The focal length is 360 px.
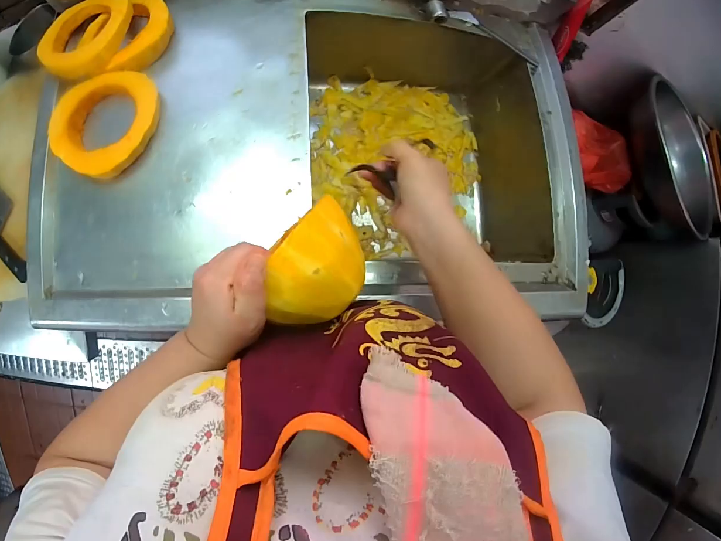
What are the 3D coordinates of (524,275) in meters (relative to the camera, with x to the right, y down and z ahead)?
(0.231, 0.006, 0.470)

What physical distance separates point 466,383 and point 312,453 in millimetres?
98

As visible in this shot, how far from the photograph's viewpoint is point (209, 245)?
38.6 cm

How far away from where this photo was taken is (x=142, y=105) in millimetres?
345

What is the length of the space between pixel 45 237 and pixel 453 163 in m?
0.702

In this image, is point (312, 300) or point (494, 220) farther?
point (494, 220)

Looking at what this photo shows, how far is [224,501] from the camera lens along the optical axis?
0.140m

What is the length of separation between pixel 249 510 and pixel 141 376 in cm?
18.1

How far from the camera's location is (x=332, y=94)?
62.8cm

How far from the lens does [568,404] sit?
0.251 m

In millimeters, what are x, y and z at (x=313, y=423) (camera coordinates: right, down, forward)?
(-19, 69, 153)

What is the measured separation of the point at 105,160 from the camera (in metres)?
0.327

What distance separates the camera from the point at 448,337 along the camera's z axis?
0.237 m

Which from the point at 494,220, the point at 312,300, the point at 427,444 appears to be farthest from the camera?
the point at 494,220

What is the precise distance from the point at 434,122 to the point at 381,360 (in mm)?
586

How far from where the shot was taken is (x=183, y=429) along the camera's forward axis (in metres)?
0.178

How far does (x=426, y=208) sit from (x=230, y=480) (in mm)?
261

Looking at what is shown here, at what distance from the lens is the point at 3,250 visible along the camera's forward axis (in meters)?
0.345

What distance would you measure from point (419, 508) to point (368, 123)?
629 mm

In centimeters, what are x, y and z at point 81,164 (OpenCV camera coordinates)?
(-31.9, -13.1, 31.7)

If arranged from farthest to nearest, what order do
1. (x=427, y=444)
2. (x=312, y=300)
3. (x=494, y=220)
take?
(x=494, y=220)
(x=312, y=300)
(x=427, y=444)
